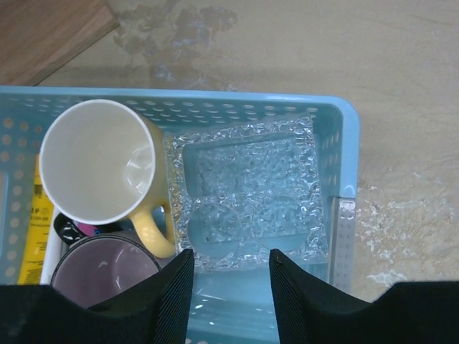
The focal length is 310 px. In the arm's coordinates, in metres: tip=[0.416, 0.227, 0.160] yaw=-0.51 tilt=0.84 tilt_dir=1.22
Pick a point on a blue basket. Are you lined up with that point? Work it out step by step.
Blue basket: pixel (10, 111)
Spot straight below the gripper: (258, 228)
Error right in the picture ≈ -0.206 m
Error up in the picture ≈ 0.102 m
Picture right, in the arm's axes = (cos(yaw), sin(yaw)) = (cos(-0.51), sin(-0.51)) = (0.873, -0.488)
Picture up, in the arm's axes = (-sin(yaw), cos(yaw)) = (0.488, 0.873)
Move = error right × picture right + error up × picture up = -0.206 × (0.873, -0.488) + 0.102 × (0.488, 0.873) = (-0.130, 0.190) m
Target = tip + move = (0.416, 0.227) + (-0.130, 0.190) = (0.286, 0.417) m
Length of the move = √((-0.130)² + 0.190²) = 0.230 m
Lined up (within 0.02 m)? 0.230 ≥ 0.02, so no
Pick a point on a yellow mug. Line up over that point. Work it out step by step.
Yellow mug: pixel (100, 158)
Spot straight below the gripper: (258, 228)
Error right in the picture ≈ -0.121 m
Error up in the picture ≈ 0.060 m
Picture right, in the arm's axes = (cos(yaw), sin(yaw)) = (cos(-0.51), sin(-0.51)) = (0.873, -0.488)
Picture up, in the arm's axes = (-sin(yaw), cos(yaw)) = (0.488, 0.873)
Move = error right × picture right + error up × picture up = -0.121 × (0.873, -0.488) + 0.060 × (0.488, 0.873) = (-0.076, 0.111) m
Target = tip + move = (0.416, 0.227) + (-0.076, 0.111) = (0.340, 0.338) m
Length of the move = √((-0.076)² + 0.111²) = 0.135 m
Lined up before moving (within 0.02 m)? 0.135 ≥ 0.02, so no
